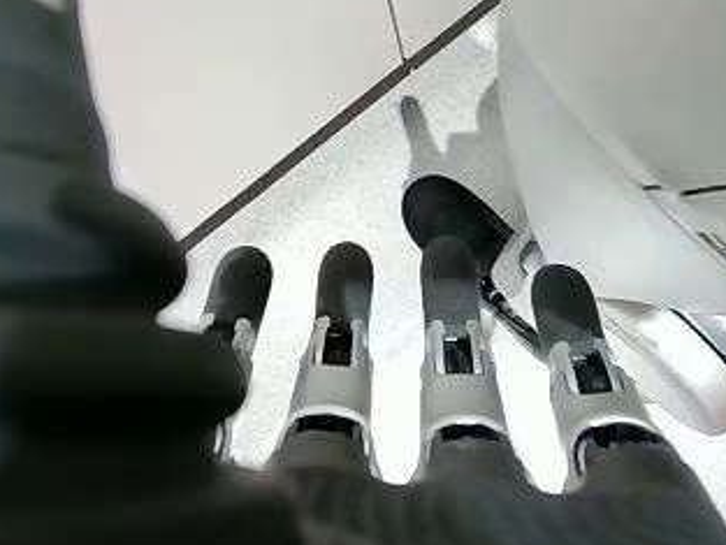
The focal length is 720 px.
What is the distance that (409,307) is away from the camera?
553 mm

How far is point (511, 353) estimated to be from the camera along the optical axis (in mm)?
543

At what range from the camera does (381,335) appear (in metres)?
0.553

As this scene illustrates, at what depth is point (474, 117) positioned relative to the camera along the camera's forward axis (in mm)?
563

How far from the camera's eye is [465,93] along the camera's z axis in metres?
0.562
